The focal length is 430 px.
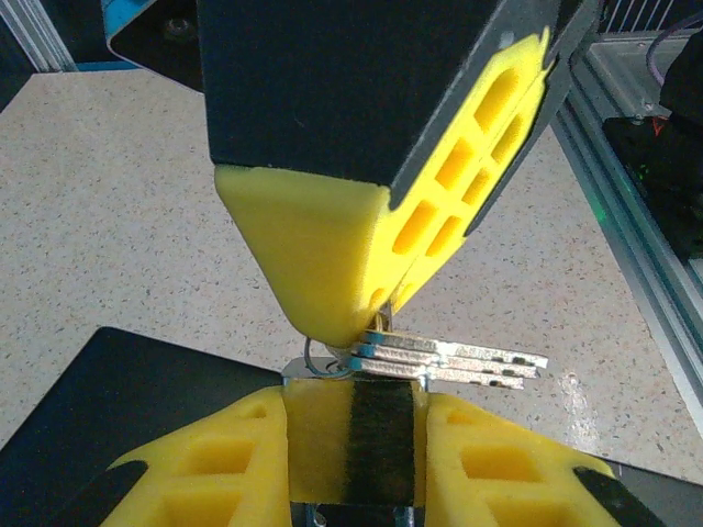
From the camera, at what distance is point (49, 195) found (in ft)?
1.509

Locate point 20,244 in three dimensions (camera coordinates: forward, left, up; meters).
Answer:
(0.418, 0.327, 0.018)

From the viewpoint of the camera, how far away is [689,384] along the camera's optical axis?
1.023 ft

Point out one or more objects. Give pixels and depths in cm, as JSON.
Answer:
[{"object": "padlock", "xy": [316, 430], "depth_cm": 8.3}, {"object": "key", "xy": [383, 325], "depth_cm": 8.7}]

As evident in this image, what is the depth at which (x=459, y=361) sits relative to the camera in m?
0.087

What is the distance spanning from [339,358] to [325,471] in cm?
2.2

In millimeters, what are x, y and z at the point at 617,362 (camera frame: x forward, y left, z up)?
(323, -203, -76)

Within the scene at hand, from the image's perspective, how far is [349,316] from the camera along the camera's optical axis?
7.7cm

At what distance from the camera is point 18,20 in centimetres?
58.0

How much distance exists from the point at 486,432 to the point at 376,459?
22 mm

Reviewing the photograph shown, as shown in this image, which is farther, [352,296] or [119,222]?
[119,222]

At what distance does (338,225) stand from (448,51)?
0.026m

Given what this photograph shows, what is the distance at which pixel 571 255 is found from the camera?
386 mm

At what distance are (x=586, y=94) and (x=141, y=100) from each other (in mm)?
581

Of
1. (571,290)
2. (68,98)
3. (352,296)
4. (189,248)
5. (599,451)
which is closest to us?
(352,296)

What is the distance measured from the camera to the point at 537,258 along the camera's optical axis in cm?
38.5

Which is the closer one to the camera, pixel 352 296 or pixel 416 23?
pixel 416 23

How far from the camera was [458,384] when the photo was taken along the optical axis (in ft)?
1.040
